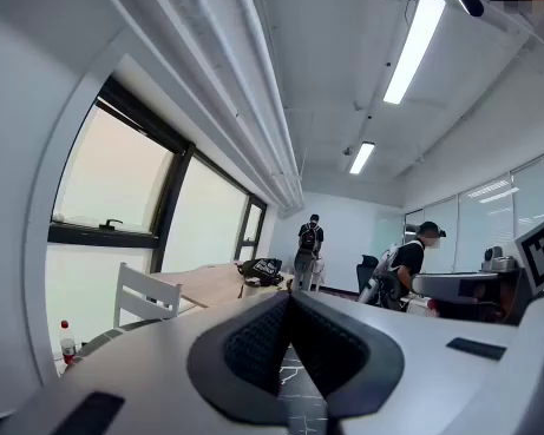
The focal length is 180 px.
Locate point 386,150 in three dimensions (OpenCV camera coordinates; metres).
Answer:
(2.413, -1.411, 3.153)

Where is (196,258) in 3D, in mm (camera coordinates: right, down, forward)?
(-864, 477, 1973)

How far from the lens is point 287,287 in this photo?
1.59m

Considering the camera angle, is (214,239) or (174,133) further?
(214,239)

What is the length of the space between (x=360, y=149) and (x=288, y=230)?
2.60 m

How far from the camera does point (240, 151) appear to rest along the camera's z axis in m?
1.82

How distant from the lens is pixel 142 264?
1.28 metres

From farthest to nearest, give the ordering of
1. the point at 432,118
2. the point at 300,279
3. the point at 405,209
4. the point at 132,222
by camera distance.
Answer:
the point at 405,209 → the point at 300,279 → the point at 432,118 → the point at 132,222

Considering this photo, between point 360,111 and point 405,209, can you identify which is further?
point 405,209

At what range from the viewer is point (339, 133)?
120.88 inches

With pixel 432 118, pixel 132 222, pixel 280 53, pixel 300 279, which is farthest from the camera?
pixel 300 279

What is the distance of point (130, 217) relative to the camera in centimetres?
115.4

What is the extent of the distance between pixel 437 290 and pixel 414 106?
3.14m

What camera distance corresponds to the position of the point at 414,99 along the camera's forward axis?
1767 mm

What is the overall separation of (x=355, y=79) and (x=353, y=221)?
3233 mm

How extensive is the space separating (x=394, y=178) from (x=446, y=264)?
2719 millimetres

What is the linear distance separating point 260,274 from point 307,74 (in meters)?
2.52

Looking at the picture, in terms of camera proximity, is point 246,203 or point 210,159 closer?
point 210,159

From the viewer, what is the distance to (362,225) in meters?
4.13

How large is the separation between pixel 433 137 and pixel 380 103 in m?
1.36

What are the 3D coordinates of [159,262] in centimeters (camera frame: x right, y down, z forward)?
(-93.5, 38.2, 136.9)

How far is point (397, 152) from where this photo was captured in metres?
3.12

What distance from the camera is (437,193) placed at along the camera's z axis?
2571 mm
